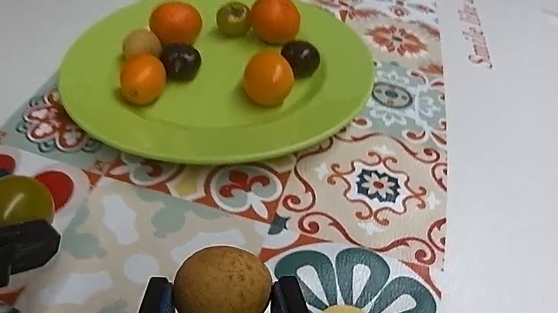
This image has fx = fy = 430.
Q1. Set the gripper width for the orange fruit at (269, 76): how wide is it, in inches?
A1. approximately 1.3 in

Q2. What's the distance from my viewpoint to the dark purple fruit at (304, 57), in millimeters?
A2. approximately 276 mm

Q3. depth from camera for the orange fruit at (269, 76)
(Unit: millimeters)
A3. approximately 256 mm

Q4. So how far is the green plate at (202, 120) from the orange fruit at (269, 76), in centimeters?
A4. approximately 4.9 cm

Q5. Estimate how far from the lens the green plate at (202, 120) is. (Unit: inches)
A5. approximately 10.4 in

